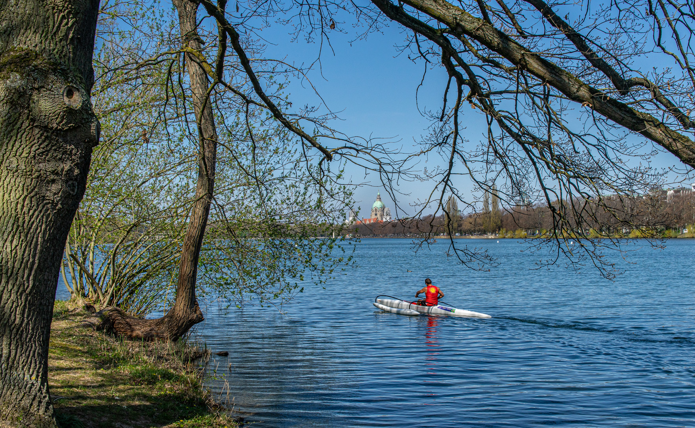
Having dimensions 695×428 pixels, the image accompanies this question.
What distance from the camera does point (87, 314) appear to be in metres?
10.0

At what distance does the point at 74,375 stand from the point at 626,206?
6.41 m

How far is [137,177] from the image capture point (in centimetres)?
1043

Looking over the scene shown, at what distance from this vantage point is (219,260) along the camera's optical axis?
10.5m

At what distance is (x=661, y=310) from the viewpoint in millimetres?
18750

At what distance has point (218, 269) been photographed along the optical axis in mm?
10375

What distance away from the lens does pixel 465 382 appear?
395 inches

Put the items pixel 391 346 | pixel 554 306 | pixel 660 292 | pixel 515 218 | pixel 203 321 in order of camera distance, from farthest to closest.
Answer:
pixel 660 292
pixel 554 306
pixel 203 321
pixel 391 346
pixel 515 218

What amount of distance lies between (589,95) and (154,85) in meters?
6.33

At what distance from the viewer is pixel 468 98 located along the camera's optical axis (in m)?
5.11

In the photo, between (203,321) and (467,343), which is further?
(203,321)

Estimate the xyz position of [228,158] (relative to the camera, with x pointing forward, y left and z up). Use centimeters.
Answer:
(945, 220, 103)

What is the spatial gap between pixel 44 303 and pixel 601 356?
39.9 ft

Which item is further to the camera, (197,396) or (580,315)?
(580,315)

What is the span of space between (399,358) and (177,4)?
8790 mm

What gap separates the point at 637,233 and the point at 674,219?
0.34 metres

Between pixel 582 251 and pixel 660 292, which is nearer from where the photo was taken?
pixel 582 251

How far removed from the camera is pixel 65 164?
3.49 m

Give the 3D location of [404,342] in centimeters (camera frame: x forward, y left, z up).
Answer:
(1406, -158, -357)

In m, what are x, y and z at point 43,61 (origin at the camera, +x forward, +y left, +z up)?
(3.38, 2.02, 1.02)

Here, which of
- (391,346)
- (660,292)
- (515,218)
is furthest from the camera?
(660,292)

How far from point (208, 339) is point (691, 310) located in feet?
55.9

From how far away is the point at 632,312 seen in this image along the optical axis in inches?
733
